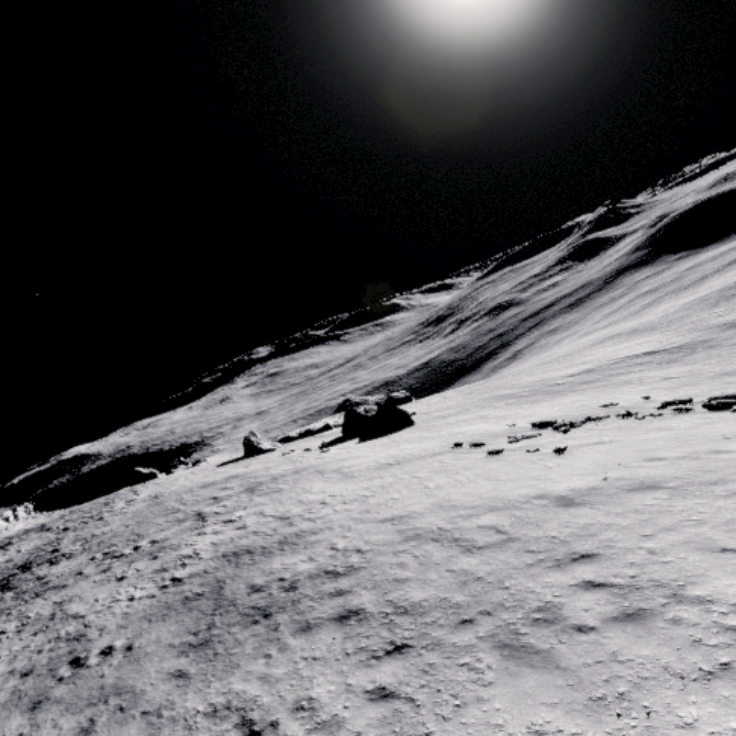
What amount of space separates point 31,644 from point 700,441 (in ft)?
78.8

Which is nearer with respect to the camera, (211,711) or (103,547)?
(211,711)

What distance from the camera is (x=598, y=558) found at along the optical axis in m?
9.45

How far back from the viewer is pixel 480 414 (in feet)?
121

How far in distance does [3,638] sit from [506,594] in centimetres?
2103

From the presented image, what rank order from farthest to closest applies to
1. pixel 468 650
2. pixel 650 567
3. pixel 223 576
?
pixel 223 576
pixel 650 567
pixel 468 650

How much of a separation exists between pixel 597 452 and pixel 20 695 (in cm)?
1935

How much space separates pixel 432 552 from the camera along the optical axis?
1219 centimetres

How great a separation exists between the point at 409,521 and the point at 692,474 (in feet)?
25.1

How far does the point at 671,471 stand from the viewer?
13286 mm

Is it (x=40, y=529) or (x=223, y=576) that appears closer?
(x=223, y=576)

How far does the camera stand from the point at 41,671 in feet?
45.7

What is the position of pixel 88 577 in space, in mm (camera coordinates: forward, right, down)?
(22261, -13341, 10111)

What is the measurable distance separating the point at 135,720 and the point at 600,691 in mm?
9044

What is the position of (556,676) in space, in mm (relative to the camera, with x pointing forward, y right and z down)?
(6806, 2683, 4440)

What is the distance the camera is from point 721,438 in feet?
51.0

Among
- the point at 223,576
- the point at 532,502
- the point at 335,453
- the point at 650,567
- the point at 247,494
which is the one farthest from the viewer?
the point at 335,453

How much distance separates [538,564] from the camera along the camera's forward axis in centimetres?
995

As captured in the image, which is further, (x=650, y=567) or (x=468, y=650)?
(x=650, y=567)

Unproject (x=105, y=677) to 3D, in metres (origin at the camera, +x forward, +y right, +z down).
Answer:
(11.94, -6.79, 8.05)

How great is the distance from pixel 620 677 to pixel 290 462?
2838 centimetres

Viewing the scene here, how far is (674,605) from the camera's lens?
7437 mm

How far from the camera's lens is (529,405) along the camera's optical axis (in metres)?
35.7
